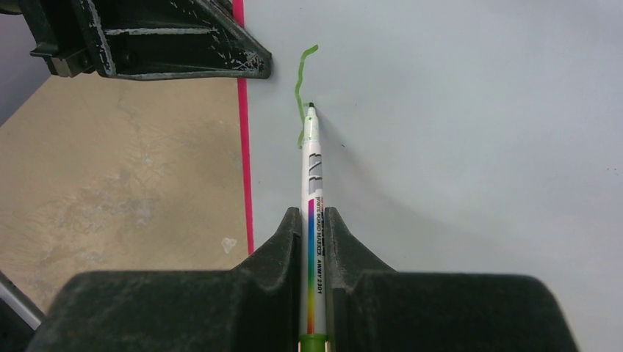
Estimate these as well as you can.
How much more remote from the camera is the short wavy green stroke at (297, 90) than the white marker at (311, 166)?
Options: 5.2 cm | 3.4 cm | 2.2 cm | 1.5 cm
3.4 cm
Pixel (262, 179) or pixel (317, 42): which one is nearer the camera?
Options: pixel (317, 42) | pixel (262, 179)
pixel (317, 42)
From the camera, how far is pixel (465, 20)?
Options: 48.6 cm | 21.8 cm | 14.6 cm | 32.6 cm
14.6 cm
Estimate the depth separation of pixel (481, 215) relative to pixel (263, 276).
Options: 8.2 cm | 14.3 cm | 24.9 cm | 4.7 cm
14.3 cm
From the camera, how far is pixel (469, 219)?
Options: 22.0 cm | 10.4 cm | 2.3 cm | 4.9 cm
22.0 cm
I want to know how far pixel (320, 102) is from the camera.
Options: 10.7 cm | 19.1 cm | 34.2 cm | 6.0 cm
19.1 cm
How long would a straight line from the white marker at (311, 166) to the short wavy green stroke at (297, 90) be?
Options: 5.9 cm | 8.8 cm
5.9 cm
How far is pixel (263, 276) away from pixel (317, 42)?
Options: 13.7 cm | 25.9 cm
13.7 cm
